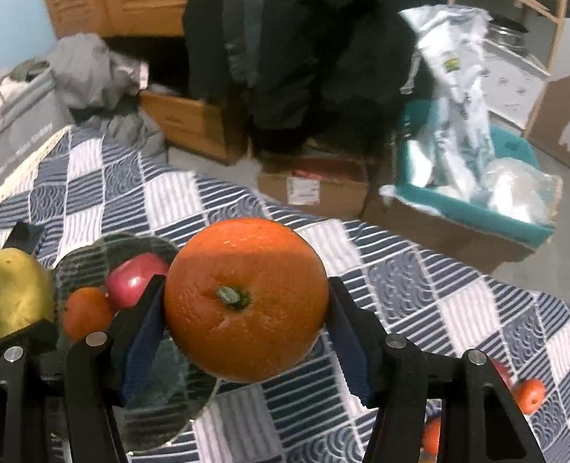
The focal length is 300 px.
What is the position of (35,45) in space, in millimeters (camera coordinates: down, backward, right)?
(-676, -637, -898)

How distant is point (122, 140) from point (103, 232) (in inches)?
21.63

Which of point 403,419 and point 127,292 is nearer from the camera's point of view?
point 403,419

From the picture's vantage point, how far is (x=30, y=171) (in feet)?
1.249

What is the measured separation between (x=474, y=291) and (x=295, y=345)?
310mm

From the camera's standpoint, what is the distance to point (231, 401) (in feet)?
0.798

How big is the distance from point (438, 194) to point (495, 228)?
143 millimetres

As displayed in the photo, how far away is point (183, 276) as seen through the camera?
0.094 meters

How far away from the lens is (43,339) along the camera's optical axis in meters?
0.113

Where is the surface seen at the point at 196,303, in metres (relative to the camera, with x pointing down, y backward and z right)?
(0.023, -0.089, -0.027)

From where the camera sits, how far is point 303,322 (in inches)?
3.70

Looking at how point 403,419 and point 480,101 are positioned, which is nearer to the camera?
point 403,419

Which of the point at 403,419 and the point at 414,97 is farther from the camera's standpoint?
the point at 414,97

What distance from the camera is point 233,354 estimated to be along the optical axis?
87mm

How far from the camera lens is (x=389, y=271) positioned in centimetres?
32.1

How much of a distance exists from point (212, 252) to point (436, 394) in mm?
84

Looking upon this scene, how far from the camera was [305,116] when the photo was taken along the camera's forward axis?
22.02 inches
